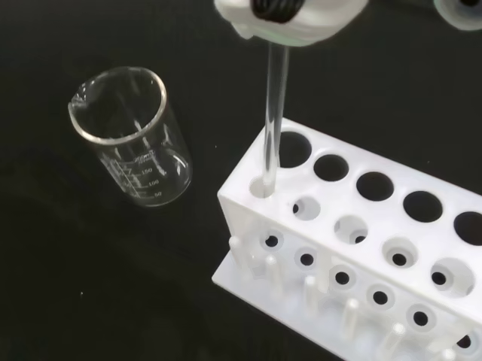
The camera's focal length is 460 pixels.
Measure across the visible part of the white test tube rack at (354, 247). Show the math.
True size ≈ 13.5 cm
Edge pixels: (322, 346), (395, 161)
Size in the image = √((395 − 322)² + (346 − 161)²) = 199 px
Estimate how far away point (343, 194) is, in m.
0.275
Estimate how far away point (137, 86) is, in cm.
34.9
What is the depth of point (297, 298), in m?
0.331
